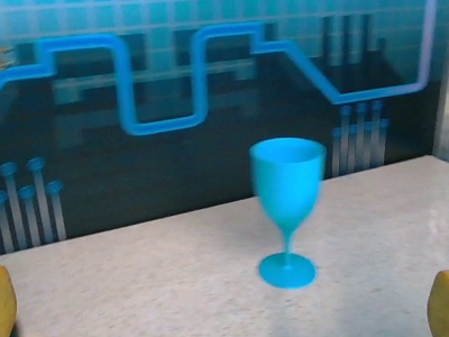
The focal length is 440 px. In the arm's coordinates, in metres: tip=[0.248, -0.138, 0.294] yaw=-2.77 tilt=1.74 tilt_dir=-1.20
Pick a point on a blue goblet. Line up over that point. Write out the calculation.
Blue goblet: pixel (287, 165)
Spot straight below the gripper: below the picture
Error right in the picture ~ 0.066 m
Error up in the picture ~ 0.360 m
Picture right, in the arm's axes = (cos(yaw), sin(yaw)) = (cos(-2.77), sin(-2.77)) = (-0.932, -0.363)
Picture up, in the arm's axes = (-sin(yaw), cos(yaw)) = (0.363, -0.932)
Move = error right * picture right + error up * picture up = 0.066 * (-0.932, -0.363) + 0.360 * (0.363, -0.932) = (0.069, -0.359) m
Target = tip + move = (0.248, -0.138) + (0.069, -0.359) = (0.317, -0.497) m
Distance to move = sqrt(0.069**2 + (-0.359)**2) = 0.366 m
Lined up to begin with (within 0.02 m)? 0.366 >= 0.02, so no
